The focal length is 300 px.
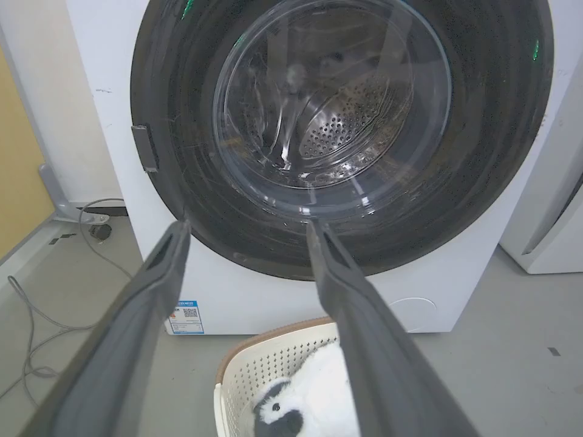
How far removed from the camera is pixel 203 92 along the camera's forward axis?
361 millimetres

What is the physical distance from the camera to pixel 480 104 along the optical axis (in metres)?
0.365

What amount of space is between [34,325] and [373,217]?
83.5 cm

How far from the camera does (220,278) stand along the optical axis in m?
0.524

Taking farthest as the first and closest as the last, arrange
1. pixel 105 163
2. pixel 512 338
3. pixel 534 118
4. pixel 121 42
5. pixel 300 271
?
1. pixel 105 163
2. pixel 512 338
3. pixel 300 271
4. pixel 534 118
5. pixel 121 42

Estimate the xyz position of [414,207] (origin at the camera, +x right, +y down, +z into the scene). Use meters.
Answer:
(0.170, -0.015, 0.438)

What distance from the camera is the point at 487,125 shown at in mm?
373

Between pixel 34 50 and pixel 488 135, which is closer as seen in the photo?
pixel 488 135

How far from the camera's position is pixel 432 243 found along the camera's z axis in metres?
0.453

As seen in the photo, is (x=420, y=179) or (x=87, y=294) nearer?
(x=420, y=179)

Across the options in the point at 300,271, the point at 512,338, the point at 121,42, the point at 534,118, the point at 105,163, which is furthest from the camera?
the point at 105,163

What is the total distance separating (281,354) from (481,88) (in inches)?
19.10

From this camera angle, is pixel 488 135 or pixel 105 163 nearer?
pixel 488 135

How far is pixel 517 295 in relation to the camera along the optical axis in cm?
78.3

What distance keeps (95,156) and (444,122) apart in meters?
0.999

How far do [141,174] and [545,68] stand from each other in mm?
499

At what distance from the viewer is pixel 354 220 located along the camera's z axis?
0.470 meters

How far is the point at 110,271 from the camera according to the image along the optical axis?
2.683 ft

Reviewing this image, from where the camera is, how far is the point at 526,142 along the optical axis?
1.227 feet

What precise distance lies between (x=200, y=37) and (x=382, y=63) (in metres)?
0.230

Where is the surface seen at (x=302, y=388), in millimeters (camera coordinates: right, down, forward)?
(15, 265, 466)

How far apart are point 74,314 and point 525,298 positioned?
3.690 ft

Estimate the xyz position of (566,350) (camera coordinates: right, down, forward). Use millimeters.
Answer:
(573, 275, 657)
